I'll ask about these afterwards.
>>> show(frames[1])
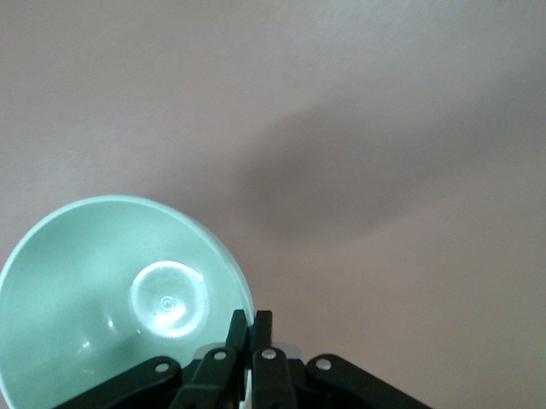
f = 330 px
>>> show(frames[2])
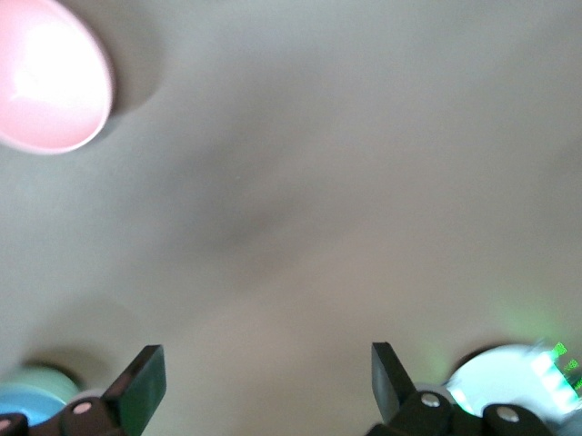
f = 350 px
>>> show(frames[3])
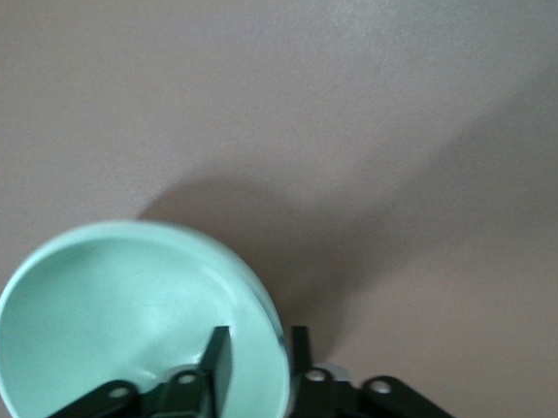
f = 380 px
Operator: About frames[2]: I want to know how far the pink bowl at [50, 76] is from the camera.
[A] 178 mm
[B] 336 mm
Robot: B
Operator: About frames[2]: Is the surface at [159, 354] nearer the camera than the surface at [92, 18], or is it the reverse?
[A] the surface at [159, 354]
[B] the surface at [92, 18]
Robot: A
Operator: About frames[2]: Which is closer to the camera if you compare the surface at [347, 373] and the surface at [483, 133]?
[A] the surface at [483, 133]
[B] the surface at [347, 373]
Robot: A
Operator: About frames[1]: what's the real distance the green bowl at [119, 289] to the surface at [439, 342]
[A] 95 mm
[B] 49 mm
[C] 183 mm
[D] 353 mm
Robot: D
